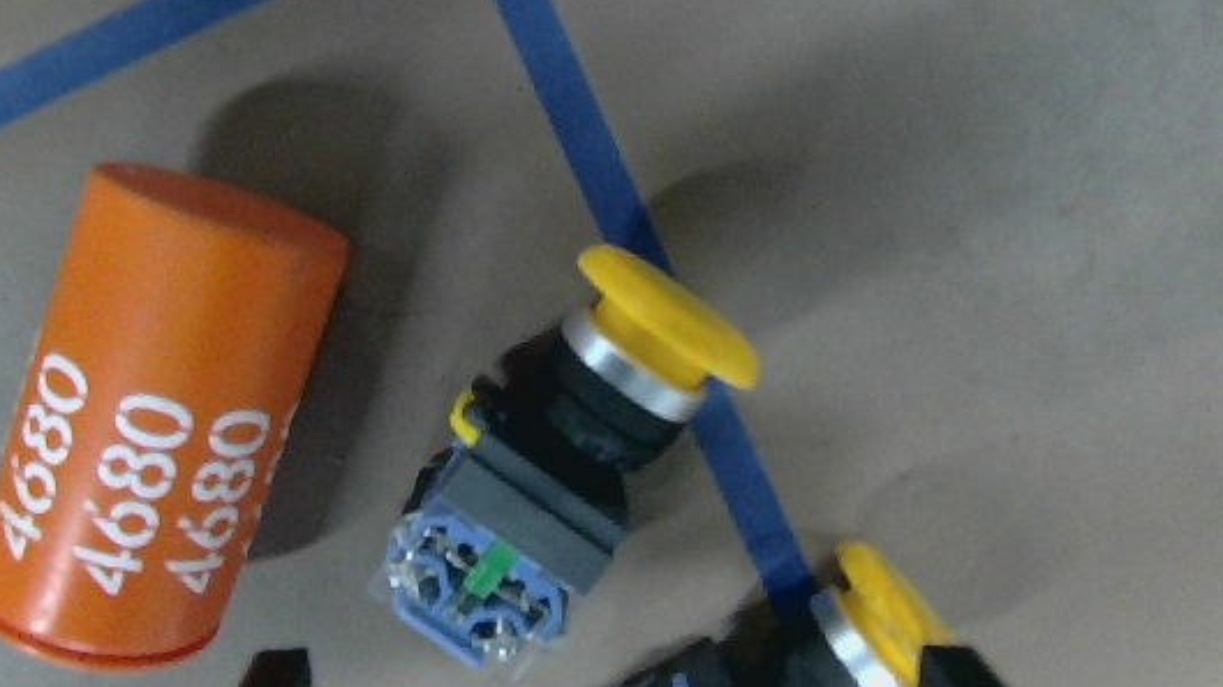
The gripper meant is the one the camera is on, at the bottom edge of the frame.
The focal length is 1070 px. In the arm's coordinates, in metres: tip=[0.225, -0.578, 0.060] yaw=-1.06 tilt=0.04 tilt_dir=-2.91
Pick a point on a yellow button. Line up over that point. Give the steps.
Yellow button: at (569, 456)
Where the gripper would land: (612, 588)
Gap right in the image ≈ -0.007 m
Gap up in the image ≈ 0.023 m
Image right, in the arm's axes = (cos(yaw), sin(yaw)) = (cos(-1.06), sin(-1.06)) = (0.489, -0.872)
Image up, in the arm's axes = (-sin(yaw), cos(yaw)) = (0.872, 0.489)
Move = gap right × image right + gap up × image up = -0.007 × (0.489, -0.872) + 0.023 × (0.872, 0.489) = (0.017, 0.017) m
Target = tip + move = (0.225, -0.578) + (0.017, 0.017) = (0.242, -0.561) m
Distance to move = √(0.017² + 0.017²) = 0.024 m
Already lined up (within 0.02 m)? 0.024 ≥ 0.02, so no
